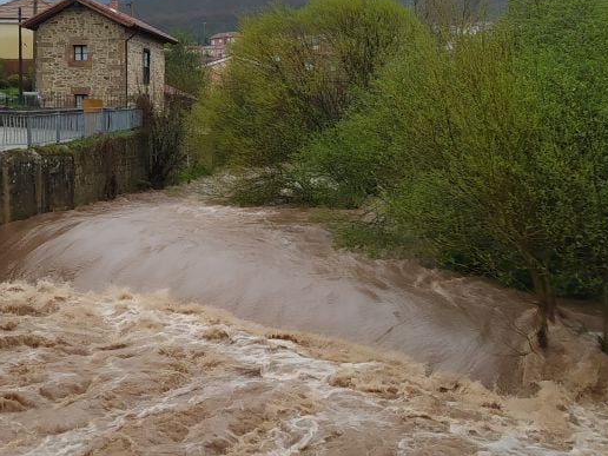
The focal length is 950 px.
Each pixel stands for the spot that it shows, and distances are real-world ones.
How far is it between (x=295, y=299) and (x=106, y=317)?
10.1 ft

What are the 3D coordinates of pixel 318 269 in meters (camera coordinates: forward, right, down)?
(17.32, 0.26, 0.75)

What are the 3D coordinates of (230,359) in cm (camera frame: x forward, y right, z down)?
(1277, -100, 178)

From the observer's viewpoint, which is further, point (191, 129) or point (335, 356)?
point (191, 129)

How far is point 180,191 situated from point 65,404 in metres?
21.3

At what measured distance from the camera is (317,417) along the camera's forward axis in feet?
35.4

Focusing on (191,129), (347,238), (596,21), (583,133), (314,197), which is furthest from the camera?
(191,129)

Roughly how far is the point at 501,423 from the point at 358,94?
16.5 m

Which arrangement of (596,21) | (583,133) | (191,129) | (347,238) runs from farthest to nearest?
1. (191,129)
2. (347,238)
3. (596,21)
4. (583,133)

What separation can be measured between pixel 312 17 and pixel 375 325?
16906 millimetres

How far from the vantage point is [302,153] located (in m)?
25.9

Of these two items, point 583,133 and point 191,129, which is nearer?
point 583,133

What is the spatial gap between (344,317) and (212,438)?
5.20 meters

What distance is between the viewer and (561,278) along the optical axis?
1426cm

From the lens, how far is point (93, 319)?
1459cm

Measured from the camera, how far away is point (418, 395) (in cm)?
1186

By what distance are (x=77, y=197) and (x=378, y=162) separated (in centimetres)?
912

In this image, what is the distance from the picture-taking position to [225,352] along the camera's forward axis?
13.1m

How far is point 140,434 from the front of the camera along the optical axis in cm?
1000

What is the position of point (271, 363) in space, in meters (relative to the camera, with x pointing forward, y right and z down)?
(12.76, -0.44, 1.83)

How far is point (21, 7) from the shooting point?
60.2m

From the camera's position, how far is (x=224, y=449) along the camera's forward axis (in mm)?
9766

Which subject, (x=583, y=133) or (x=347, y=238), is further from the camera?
(x=347, y=238)
